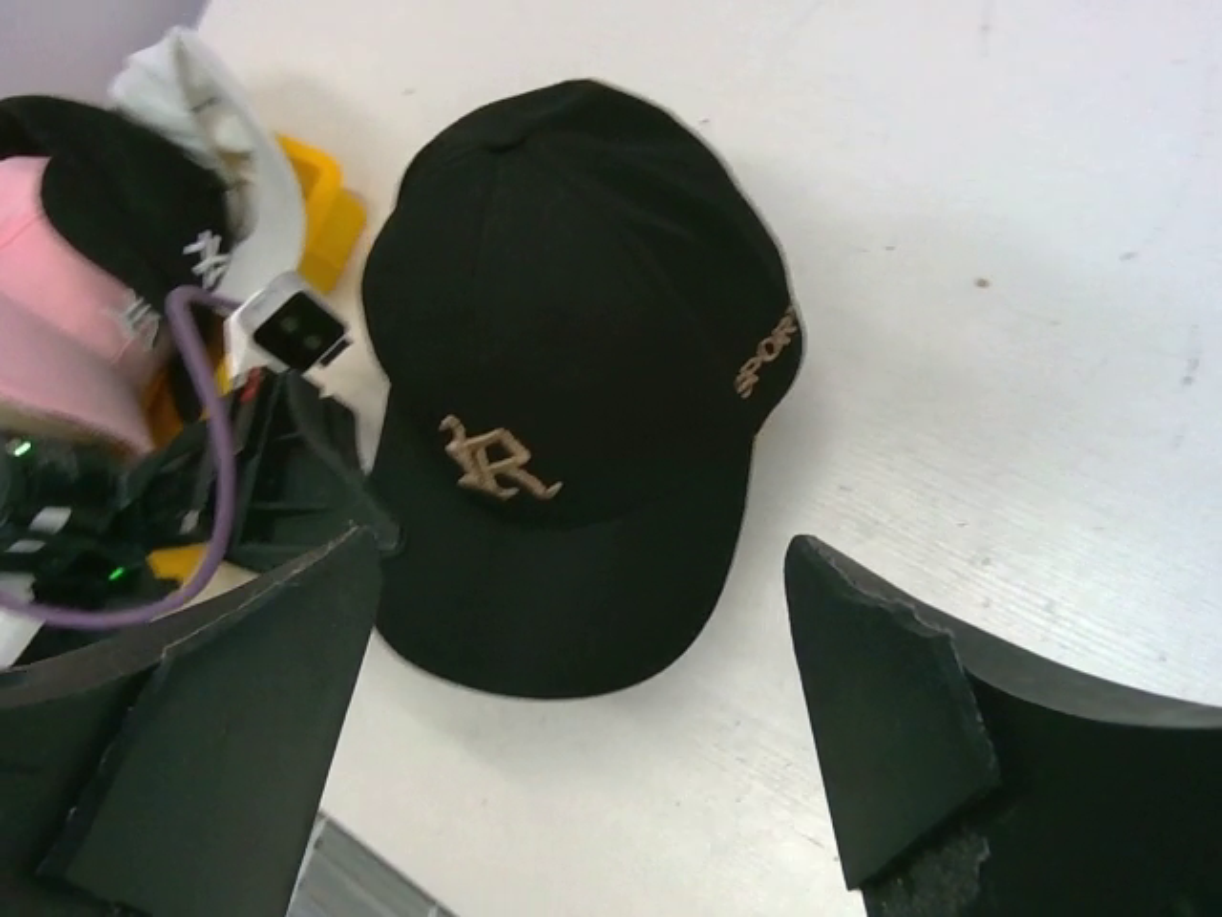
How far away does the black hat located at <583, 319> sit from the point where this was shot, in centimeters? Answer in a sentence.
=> The camera is separated from the black hat located at <583, 319> by 25.4 centimeters.
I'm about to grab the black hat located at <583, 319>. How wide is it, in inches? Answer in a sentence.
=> To fit around the black hat located at <583, 319>, the fingers should spread 6.5 inches.
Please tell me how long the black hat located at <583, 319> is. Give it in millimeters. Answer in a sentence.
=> At full length, the black hat located at <583, 319> measures close to 241 millimeters.
